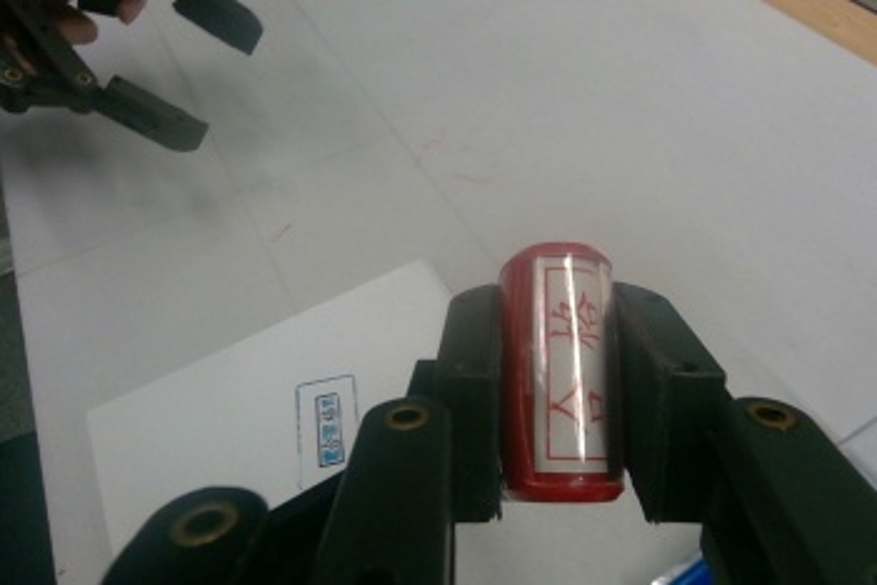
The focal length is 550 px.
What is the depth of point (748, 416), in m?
0.069
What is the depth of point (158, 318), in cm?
24.3
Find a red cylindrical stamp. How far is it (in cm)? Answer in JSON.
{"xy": [560, 453], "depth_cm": 8.2}
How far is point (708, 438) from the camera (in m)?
0.073
